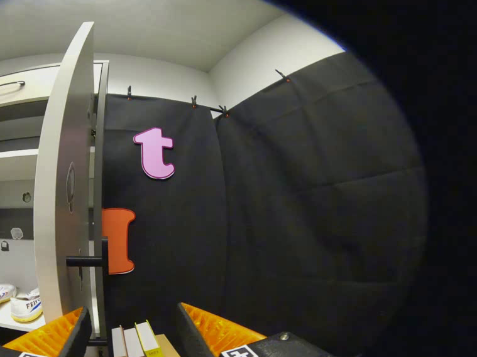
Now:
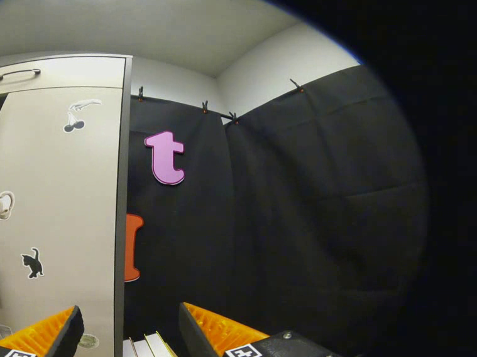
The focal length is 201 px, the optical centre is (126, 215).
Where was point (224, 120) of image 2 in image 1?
[213, 114]
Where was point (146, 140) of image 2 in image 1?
[135, 138]
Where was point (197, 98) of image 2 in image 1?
[187, 94]
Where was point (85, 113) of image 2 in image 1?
hidden
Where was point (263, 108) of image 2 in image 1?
[251, 99]
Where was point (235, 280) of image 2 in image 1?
[231, 271]
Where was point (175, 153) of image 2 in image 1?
[164, 148]
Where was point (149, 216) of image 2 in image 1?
[140, 210]
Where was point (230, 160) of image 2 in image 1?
[221, 153]
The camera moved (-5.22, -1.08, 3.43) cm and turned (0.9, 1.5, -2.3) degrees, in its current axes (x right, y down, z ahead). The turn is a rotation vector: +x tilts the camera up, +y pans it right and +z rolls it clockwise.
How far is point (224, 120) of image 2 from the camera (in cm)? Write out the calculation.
Match in image 1: (213, 114)
Lens distortion: too large to triangulate
Depth: about 95.3 cm
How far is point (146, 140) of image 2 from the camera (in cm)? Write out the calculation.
Match in image 1: (135, 138)
Lens distortion: too large to triangulate
Depth: about 79.4 cm
